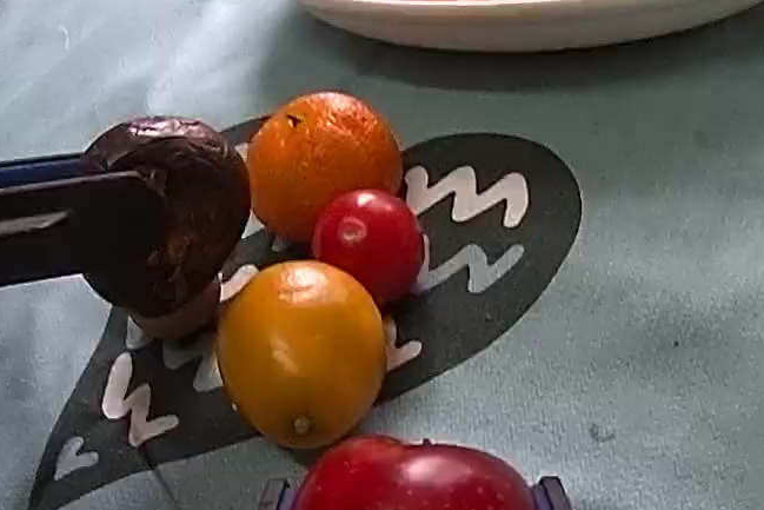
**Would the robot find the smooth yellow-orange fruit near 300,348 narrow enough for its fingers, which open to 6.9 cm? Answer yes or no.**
Yes

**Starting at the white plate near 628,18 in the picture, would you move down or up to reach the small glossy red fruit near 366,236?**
down

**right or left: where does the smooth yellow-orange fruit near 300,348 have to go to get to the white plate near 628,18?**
right

